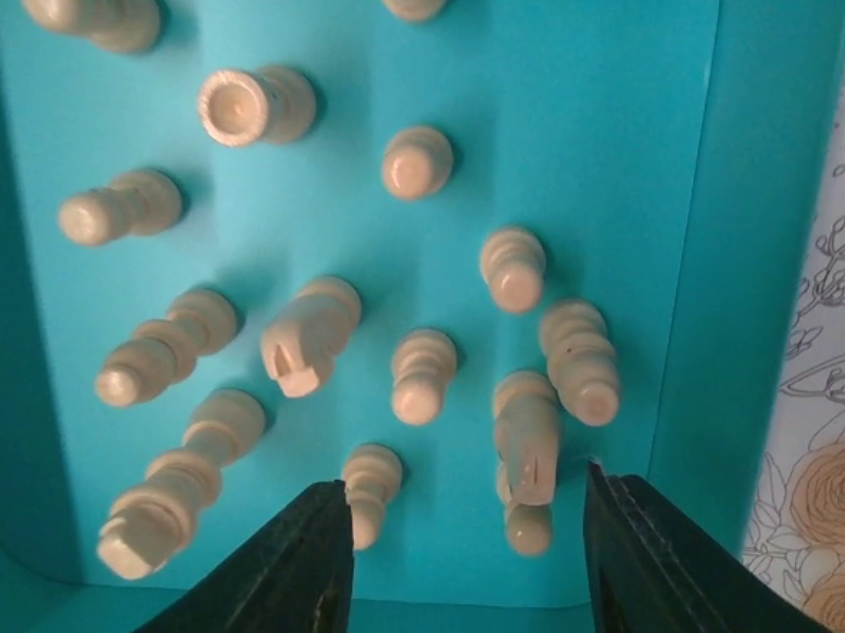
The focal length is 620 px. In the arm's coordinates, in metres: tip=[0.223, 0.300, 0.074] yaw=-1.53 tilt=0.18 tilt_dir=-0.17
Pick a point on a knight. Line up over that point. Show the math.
Knight: pixel (526, 438)
Spot straight below the gripper: (475, 361)
Error right in the image ≈ 0.011 m
Error up in the image ≈ -0.007 m
Image right, in the arm's axes = (cos(yaw), sin(yaw)) = (cos(-1.53), sin(-1.53)) = (0.041, -0.999)
Image up, in the arm's axes = (-sin(yaw), cos(yaw)) = (0.999, 0.041)
Move = error right · image right + error up · image up = 0.011 · (0.041, -0.999) + (-0.007) · (0.999, 0.041) = (-0.007, -0.011) m
New position = tip + move = (0.223, 0.300) + (-0.007, -0.011) = (0.216, 0.289) m
Distance to move = √((-0.007)² + (-0.011)²) = 0.013 m
Lined up already (within 0.02 m)? 0.013 < 0.02, so yes
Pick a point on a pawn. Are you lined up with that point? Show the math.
Pawn: pixel (529, 527)
Spot straight below the gripper: (475, 361)
Error right in the image ≈ 0.012 m
Error up in the image ≈ -0.032 m
Image right, in the arm's axes = (cos(yaw), sin(yaw)) = (cos(-1.53), sin(-1.53)) = (0.041, -0.999)
Image up, in the arm's axes = (-sin(yaw), cos(yaw)) = (0.999, 0.041)
Move = error right · image right + error up · image up = 0.012 · (0.041, -0.999) + (-0.032) · (0.999, 0.041) = (-0.031, -0.013) m
New position = tip + move = (0.223, 0.300) + (-0.031, -0.013) = (0.192, 0.287) m
Distance to move = √((-0.031)² + (-0.013)²) = 0.034 m
Lined up (within 0.02 m)? 0.034 ≥ 0.02, so no
